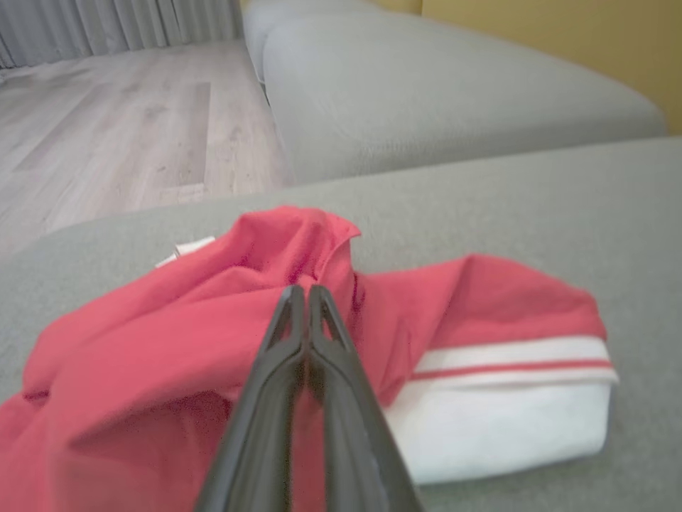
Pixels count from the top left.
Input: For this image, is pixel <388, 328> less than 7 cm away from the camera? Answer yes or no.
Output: No.
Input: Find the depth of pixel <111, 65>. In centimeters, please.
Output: Approx. 244.9 cm.
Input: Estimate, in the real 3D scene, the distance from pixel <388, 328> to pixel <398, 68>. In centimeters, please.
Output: Approx. 63.1 cm.
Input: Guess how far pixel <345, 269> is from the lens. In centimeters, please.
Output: Approx. 14.9 cm.
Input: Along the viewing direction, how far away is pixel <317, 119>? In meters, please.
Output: Approx. 0.588 m.
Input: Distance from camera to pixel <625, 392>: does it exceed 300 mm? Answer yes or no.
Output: No.
